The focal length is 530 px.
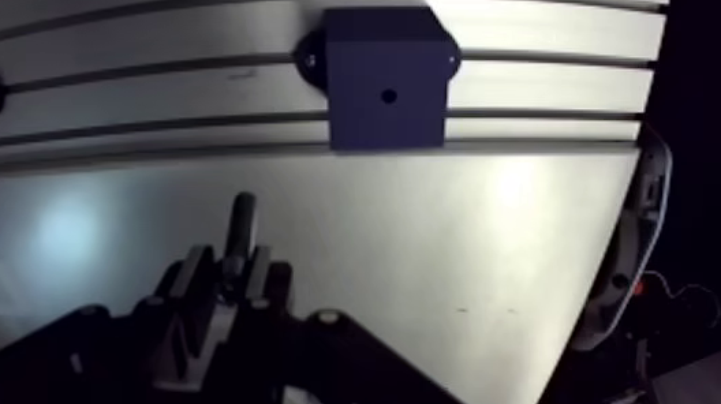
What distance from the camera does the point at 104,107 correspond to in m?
0.38

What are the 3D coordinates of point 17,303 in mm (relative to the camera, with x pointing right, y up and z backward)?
(-402, -119, -510)

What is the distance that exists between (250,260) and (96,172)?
0.30 meters

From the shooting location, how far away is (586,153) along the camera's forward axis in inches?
16.36

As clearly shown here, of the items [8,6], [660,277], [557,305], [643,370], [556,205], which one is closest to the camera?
[8,6]

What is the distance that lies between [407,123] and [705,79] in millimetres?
1534

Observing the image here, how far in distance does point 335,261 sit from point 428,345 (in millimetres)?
167

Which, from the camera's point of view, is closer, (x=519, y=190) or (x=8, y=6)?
(x=8, y=6)

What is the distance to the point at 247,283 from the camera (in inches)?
5.88

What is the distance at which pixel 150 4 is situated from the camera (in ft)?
1.11

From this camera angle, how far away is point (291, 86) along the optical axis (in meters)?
0.38

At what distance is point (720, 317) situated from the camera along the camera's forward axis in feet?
6.97

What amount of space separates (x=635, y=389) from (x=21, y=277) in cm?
193.1

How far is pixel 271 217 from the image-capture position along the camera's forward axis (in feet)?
1.48

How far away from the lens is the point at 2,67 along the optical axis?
1.146 feet

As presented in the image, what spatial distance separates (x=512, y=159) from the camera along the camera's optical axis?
0.42 meters

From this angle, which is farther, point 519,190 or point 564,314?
point 564,314

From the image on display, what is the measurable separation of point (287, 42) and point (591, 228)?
0.33m

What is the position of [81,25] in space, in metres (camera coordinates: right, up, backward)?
(-0.208, 0.136, -0.338)

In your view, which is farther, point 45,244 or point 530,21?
point 45,244

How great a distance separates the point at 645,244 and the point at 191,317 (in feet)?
1.52

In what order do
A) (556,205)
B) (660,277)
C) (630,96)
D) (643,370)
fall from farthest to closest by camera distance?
(643,370), (660,277), (556,205), (630,96)

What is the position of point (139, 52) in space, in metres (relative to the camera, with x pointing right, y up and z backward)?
(-0.164, 0.114, -0.357)
